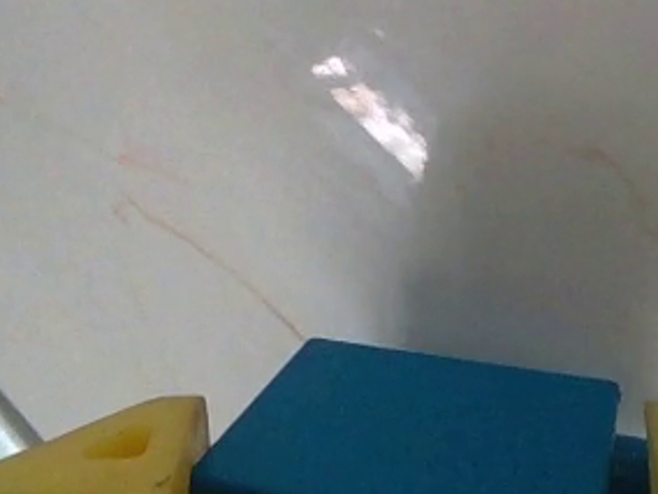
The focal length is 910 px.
I want to know how far the point at 163,184 is from the camera. [centimetres] Round it. Digits only. -> 14
By what amount is the point at 318,260 deeper than the blue lego at pixel 411,488? [centimetres] Round it. Digits only. -> 5
Roughly how far is the point at 167,462 from the blue lego at pixel 411,488 in the actual scene? [centimetres] Round it. Digits only. -> 2
